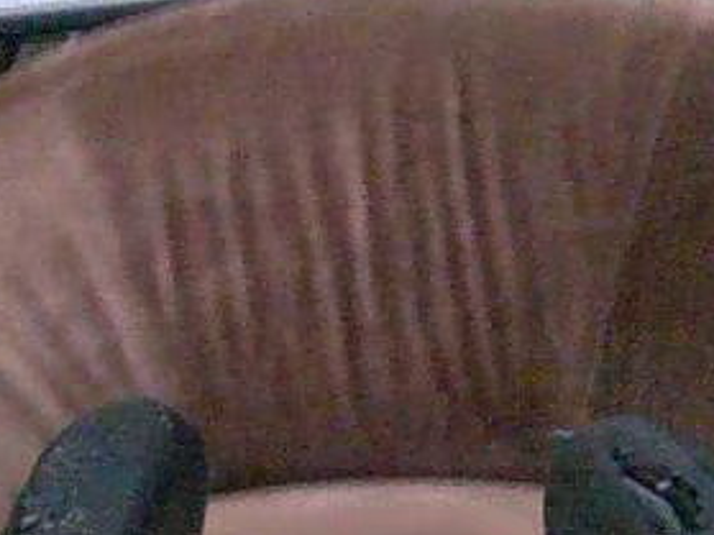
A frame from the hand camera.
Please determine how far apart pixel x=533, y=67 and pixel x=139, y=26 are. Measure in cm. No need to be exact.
31 centimeters
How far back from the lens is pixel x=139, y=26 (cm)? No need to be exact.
84 centimeters
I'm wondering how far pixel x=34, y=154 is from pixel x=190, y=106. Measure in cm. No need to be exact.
12 centimeters
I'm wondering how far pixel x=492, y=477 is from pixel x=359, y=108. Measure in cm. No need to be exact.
30 centimeters
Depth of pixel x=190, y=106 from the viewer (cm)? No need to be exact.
80 centimeters
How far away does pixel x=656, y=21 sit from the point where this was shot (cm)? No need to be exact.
74 centimeters
